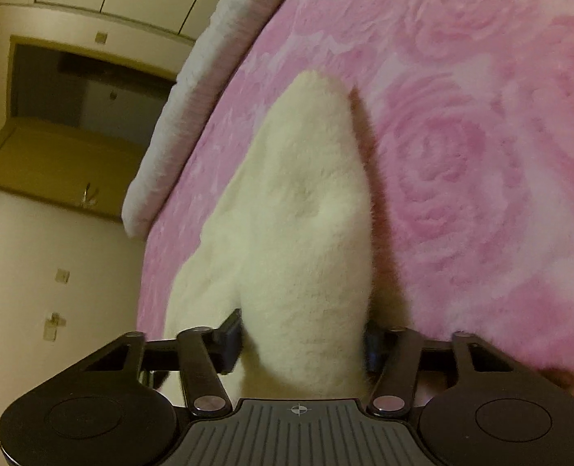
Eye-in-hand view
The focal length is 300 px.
Q1. Is it point (239, 32) or point (487, 321) that's farther from the camera?
A1. point (239, 32)

Q2. Is point (101, 110) farther from the camera than point (124, 257), or is it the other way around?
A2. point (101, 110)

Q3. am i right that point (409, 152) is further from camera than point (88, 242)
Yes or no?
A3. no

Q4. Find the depth of point (523, 223). Give it in cm. No need to be exact.
A4. 9cm

Q5. Q: distance between point (124, 257) and point (239, 32) in cm? No need to be exact.
A5. 170cm

Q6. What's the as-the-crow-flies distance from point (487, 321) to point (101, 110) in cm? No need to be exact.
A6. 342cm

Q7. How far does point (523, 223) sit from point (409, 152) in cm? No need to be exact.
A7. 8cm

